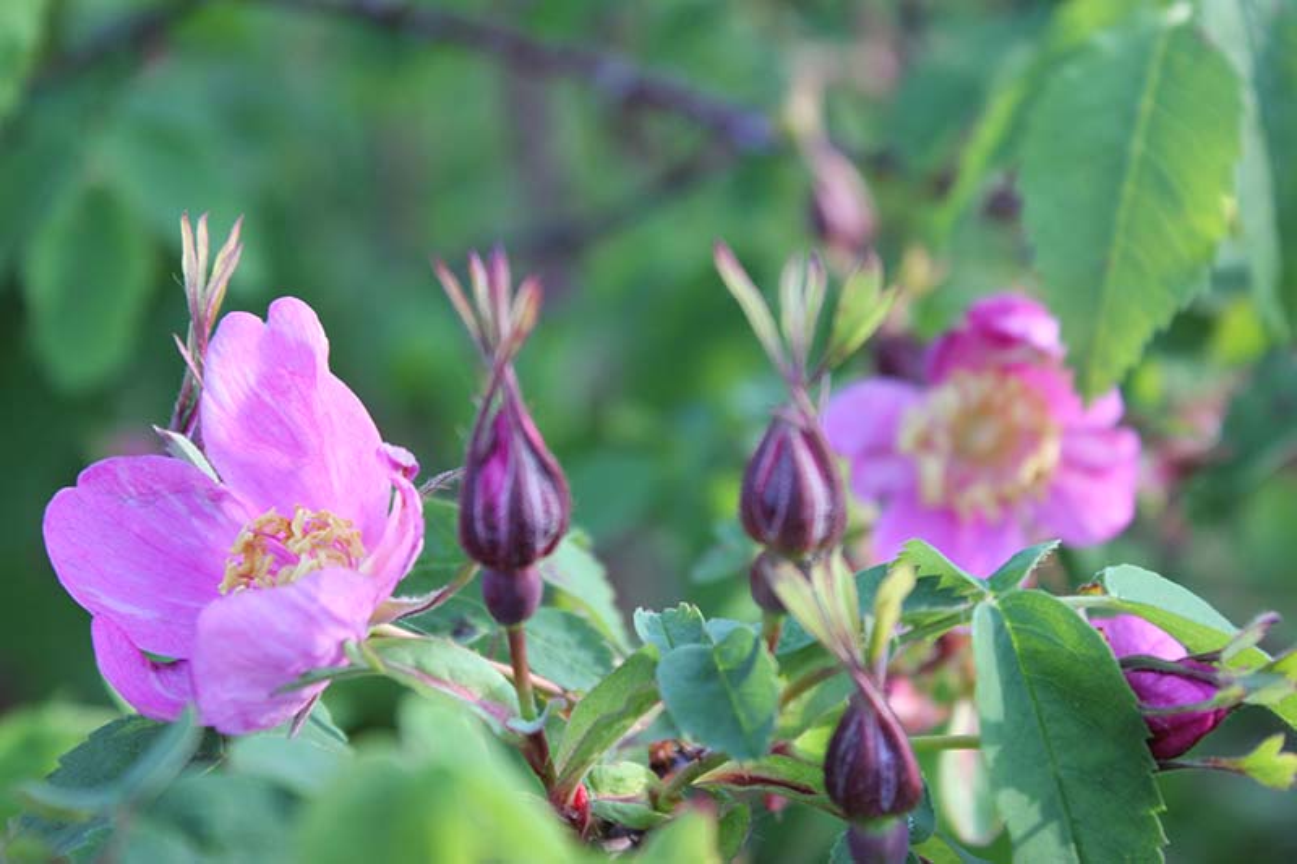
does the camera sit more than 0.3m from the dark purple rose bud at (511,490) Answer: no
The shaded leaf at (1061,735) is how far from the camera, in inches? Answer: Looks like 9.5in.
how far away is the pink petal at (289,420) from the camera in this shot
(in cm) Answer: Roughly 25.8cm from the viewpoint.
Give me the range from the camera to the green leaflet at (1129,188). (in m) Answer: The depth is 0.326m.
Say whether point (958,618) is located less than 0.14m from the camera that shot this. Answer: no
